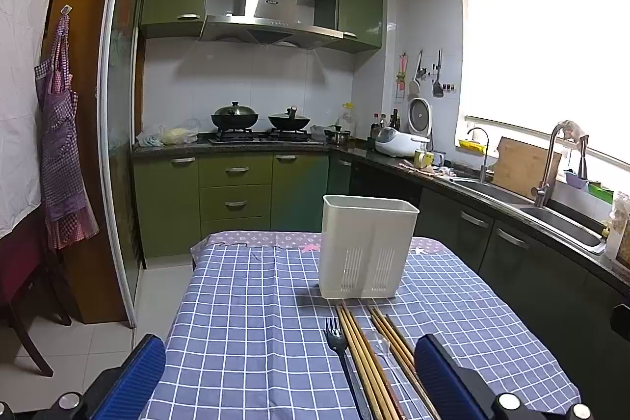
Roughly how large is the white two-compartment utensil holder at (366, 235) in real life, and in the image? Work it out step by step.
Real size ~ 16.4 cm
Opposite edges: (365, 297), (371, 197)
Size in pixels = sqrt((371 - 365)**2 + (297 - 197)**2) = 100 px
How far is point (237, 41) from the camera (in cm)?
185.5
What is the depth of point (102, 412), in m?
0.061
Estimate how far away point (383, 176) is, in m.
1.466
